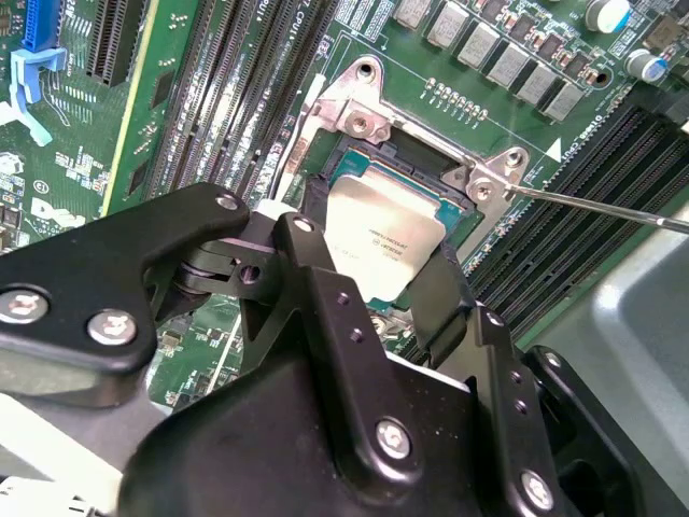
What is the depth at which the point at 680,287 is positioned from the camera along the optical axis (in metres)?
0.142

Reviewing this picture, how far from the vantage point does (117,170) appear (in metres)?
0.110

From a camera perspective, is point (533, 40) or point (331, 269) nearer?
point (331, 269)

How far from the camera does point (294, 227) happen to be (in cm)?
10.7

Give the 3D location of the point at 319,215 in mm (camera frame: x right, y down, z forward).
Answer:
(-7, -11, 123)

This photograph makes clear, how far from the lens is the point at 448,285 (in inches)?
5.32

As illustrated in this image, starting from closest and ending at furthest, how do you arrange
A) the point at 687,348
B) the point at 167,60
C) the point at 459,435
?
the point at 459,435 < the point at 167,60 < the point at 687,348

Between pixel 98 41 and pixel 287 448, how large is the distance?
11.5 centimetres

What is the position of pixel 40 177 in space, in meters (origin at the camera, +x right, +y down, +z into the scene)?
(-0.105, -0.027, 0.147)

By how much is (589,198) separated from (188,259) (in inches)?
5.08

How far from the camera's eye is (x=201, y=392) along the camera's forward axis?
0.695 ft

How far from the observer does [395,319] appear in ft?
0.579

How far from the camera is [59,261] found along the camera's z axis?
0.068m

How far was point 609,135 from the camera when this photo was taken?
5.12 inches

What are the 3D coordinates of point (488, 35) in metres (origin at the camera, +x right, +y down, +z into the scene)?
(0.039, -0.059, 0.113)

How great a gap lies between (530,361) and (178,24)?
0.425 ft

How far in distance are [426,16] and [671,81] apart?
0.072 metres

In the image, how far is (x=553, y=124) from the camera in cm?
13.3

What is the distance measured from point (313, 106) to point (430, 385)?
0.288 feet

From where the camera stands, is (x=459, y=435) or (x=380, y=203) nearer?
(x=459, y=435)

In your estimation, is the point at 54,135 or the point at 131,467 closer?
the point at 131,467

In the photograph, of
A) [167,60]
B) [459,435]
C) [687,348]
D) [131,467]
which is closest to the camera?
[131,467]
